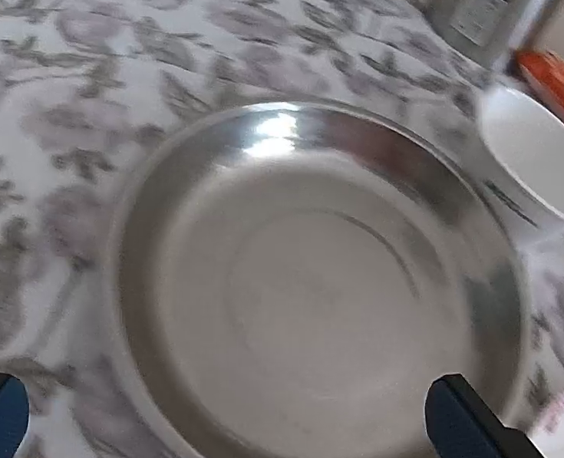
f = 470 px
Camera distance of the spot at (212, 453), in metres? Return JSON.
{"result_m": 0.174}

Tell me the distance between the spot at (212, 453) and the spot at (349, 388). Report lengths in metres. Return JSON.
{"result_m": 0.084}

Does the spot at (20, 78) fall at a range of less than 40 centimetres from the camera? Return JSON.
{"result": true}

